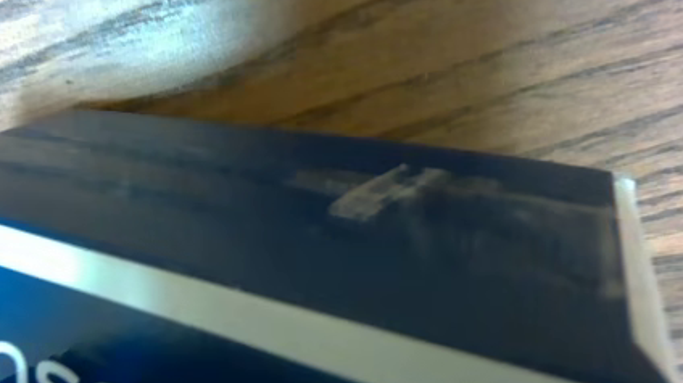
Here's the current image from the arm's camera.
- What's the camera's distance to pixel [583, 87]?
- 84 mm
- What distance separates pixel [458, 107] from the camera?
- 84 mm
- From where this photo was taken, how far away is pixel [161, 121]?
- 80 mm
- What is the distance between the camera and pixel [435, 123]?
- 85 mm
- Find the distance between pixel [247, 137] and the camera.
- 78 mm
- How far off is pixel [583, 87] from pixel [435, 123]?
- 23 mm
